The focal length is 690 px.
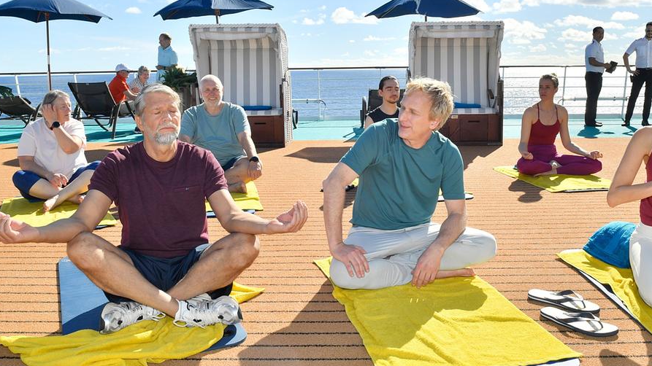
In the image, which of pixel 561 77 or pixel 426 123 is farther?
pixel 561 77

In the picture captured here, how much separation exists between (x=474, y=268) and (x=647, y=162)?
105cm

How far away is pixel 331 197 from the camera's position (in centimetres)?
310

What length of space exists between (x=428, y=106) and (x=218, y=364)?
4.78ft

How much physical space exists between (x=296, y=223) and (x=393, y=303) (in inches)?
29.6

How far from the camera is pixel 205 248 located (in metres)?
3.07

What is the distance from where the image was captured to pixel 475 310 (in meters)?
3.00

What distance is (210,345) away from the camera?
8.97ft

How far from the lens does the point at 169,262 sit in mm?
3022

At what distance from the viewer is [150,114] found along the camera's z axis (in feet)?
9.54

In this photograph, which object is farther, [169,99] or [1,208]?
[1,208]

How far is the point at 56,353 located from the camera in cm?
266

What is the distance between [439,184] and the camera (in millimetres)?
3421

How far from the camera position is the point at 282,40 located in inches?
387

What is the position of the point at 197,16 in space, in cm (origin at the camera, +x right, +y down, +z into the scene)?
(-211, -274, 1154)

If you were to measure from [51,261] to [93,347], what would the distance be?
1598mm

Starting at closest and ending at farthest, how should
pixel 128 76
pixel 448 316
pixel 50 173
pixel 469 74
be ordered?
pixel 448 316, pixel 50 173, pixel 469 74, pixel 128 76

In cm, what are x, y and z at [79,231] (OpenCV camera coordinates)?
(-97, 19, 277)

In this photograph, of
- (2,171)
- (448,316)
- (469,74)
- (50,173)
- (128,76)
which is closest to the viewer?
(448,316)

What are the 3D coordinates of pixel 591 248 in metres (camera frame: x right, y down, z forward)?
(1.52, 0.37, 3.83)

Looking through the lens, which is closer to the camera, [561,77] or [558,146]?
[558,146]

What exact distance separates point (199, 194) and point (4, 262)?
68.9 inches

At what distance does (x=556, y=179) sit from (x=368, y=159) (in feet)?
12.3
